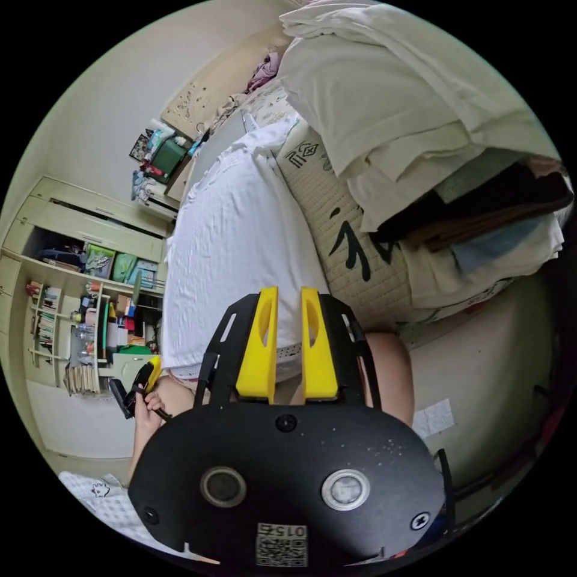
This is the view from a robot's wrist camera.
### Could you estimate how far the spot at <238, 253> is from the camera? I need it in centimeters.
33.3 centimeters or so.

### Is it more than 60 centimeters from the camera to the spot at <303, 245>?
no

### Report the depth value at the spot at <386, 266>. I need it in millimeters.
Close to 194 millimeters.

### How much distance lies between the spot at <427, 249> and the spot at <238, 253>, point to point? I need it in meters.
I'd say 0.320 meters.

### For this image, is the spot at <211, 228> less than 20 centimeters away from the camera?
no

